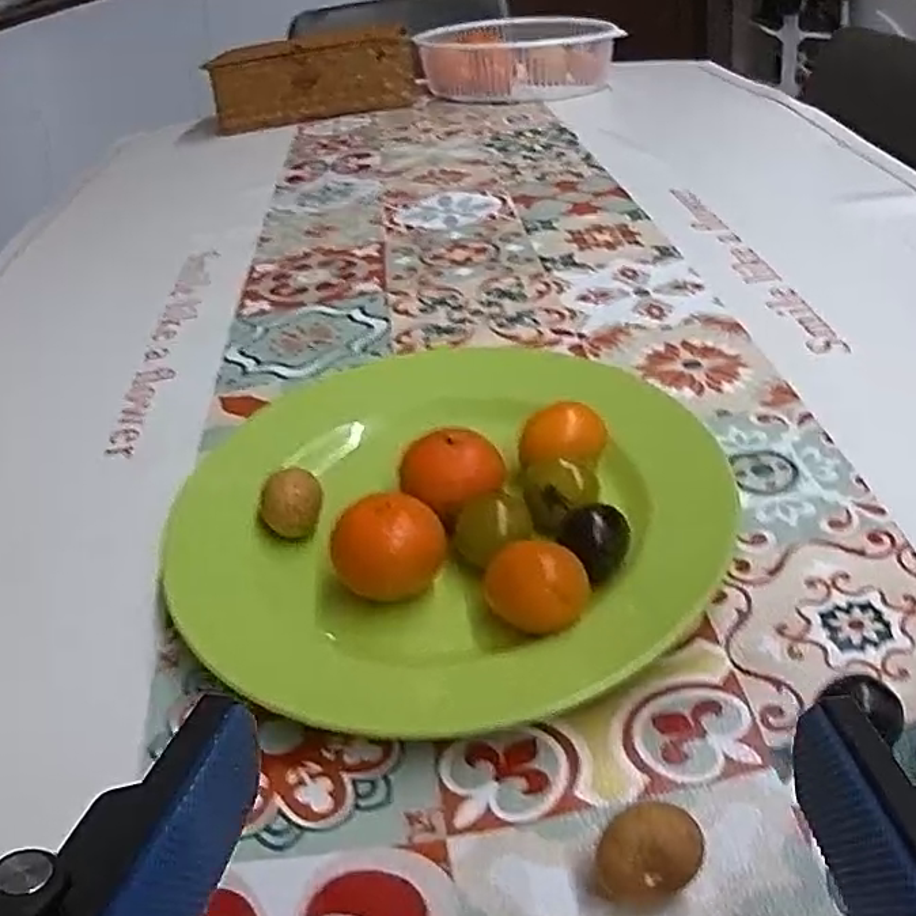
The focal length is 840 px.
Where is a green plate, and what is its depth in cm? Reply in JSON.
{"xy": [260, 608], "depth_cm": 28.6}
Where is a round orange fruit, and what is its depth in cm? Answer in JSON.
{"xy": [388, 540], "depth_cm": 27.7}
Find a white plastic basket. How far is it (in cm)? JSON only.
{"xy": [508, 56], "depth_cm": 88.2}
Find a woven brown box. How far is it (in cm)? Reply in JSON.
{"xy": [358, 68], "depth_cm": 91.5}
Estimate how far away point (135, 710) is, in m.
0.264
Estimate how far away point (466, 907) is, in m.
0.208
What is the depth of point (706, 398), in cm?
39.4
